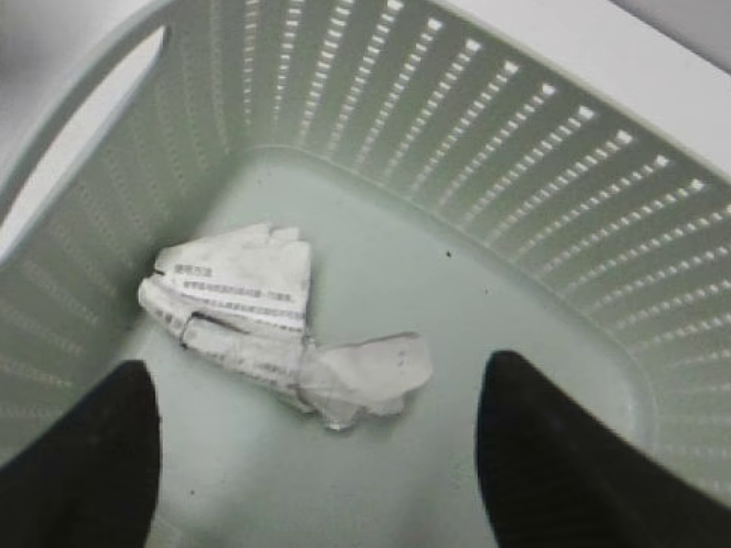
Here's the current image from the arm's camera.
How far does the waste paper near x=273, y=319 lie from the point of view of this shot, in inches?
Approximately 8.4in.
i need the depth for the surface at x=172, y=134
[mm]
Somewhere near 190mm.
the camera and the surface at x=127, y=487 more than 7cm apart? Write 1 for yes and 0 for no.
1
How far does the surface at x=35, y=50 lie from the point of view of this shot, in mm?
238mm from the camera.
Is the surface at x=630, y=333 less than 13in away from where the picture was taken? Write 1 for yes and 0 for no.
1
